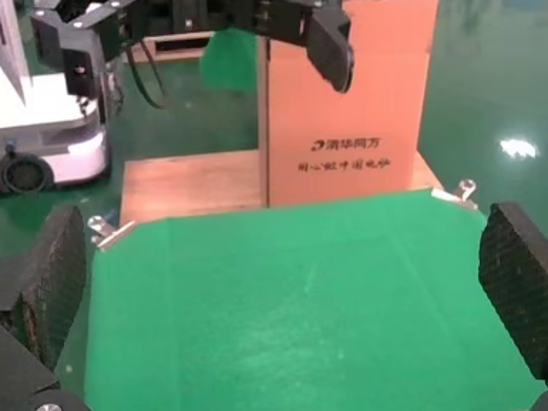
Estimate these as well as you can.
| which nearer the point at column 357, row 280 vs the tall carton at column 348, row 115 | The point at column 357, row 280 |
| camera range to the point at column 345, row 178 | 6.0 feet |
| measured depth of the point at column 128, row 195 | 7.8 feet |
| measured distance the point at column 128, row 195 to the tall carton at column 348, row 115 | 3.4 feet |
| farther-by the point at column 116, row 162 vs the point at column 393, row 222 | 5.5 feet |
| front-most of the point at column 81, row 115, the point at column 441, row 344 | The point at column 441, row 344 |
